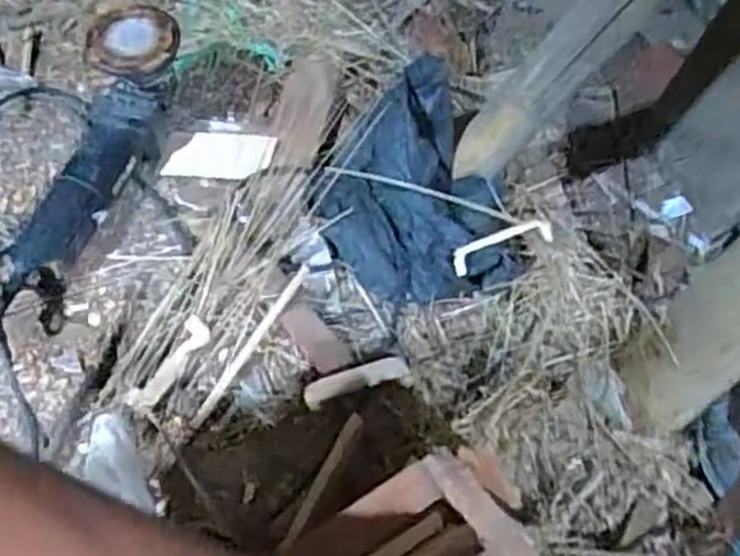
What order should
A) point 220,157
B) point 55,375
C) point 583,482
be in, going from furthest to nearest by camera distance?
point 220,157, point 55,375, point 583,482

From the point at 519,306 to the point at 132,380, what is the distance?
0.364 meters

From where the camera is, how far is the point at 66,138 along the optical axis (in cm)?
84.7

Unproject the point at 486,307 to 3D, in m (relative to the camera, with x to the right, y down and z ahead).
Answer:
(0.113, 0.029, 0.763)

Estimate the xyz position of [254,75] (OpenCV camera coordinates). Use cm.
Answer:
(-13.3, -23.4, 91.4)

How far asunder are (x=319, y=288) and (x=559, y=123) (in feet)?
1.179

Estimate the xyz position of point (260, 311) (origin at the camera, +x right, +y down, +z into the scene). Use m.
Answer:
(-0.102, 0.032, 0.742)

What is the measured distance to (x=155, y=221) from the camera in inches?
31.76

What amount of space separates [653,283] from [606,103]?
0.791 ft

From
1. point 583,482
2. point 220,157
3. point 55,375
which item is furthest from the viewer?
point 220,157

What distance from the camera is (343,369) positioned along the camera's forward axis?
0.712 m

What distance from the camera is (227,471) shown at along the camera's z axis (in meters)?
0.693

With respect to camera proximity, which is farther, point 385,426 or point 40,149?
point 40,149

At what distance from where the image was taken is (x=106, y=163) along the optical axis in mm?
789

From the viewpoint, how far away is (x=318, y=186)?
2.552 feet

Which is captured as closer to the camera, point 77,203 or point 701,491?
point 701,491

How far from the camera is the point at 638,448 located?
68.3 cm

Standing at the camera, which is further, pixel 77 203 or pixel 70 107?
pixel 70 107

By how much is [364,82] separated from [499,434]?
441 mm

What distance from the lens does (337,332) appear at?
0.748 meters

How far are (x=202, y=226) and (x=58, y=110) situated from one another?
233 mm

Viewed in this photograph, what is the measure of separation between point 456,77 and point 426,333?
32.6cm

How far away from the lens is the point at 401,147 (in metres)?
0.773
